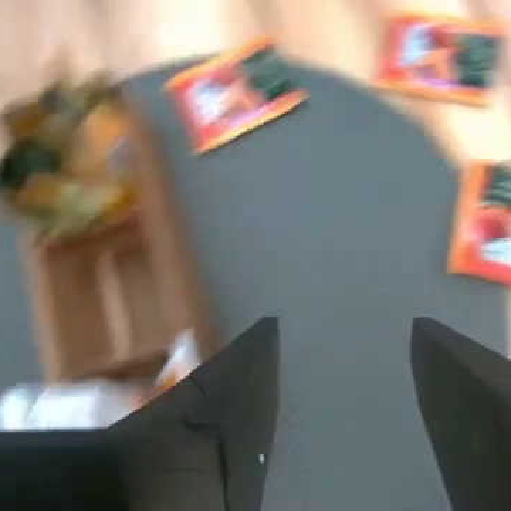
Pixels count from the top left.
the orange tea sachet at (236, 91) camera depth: 32.2 centimetres.
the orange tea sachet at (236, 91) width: 8.2 centimetres.
